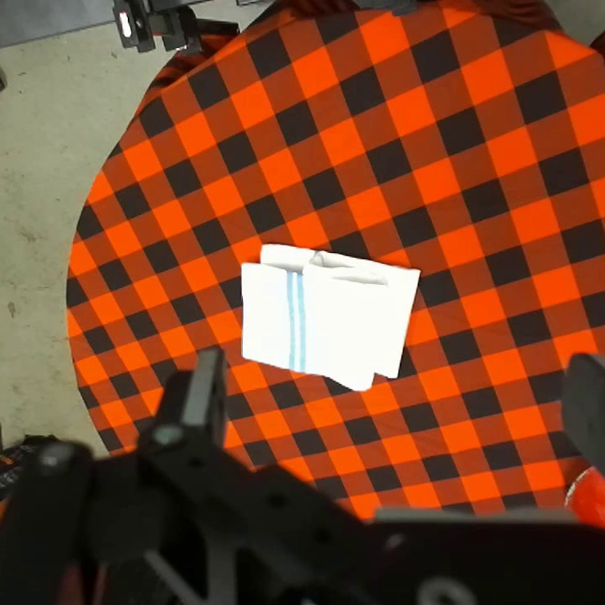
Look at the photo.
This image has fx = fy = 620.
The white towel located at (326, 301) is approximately 208 mm in width.
